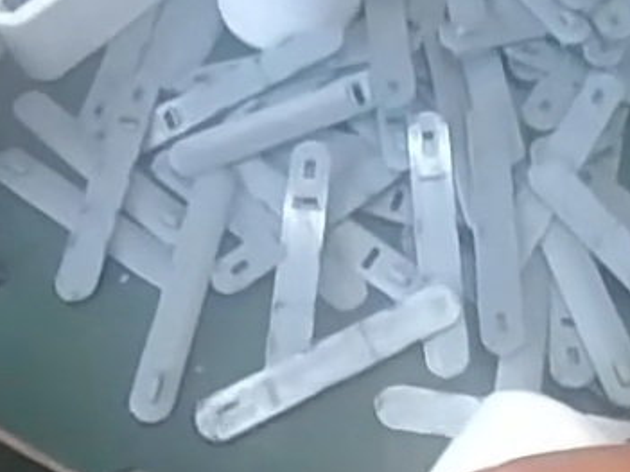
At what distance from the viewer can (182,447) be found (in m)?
0.36

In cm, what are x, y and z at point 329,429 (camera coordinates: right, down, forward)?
(0.5, 6.5, 36.9)

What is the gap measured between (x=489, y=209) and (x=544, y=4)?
0.09 metres

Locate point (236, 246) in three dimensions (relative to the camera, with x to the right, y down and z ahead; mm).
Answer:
(-28, 4, 394)

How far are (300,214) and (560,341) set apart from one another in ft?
0.33

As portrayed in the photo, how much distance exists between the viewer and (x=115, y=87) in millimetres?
428

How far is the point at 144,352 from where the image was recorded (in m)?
0.37

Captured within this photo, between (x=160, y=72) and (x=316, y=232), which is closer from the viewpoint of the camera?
(x=316, y=232)

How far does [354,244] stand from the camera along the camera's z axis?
1.274 feet

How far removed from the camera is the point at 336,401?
1.210 feet

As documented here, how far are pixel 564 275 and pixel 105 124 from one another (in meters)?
0.18

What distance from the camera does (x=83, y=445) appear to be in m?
0.36

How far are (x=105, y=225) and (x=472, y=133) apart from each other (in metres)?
0.14

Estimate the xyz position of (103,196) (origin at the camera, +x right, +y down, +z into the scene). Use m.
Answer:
(-0.077, -0.014, 0.402)

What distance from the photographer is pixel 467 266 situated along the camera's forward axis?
37.3 cm

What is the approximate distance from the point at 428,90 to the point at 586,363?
11.9 centimetres

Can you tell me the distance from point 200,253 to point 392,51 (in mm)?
103

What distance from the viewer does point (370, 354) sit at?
0.37 metres

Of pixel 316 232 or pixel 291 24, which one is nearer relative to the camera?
pixel 316 232

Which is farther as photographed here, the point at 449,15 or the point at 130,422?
the point at 449,15

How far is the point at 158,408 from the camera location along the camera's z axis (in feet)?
1.20
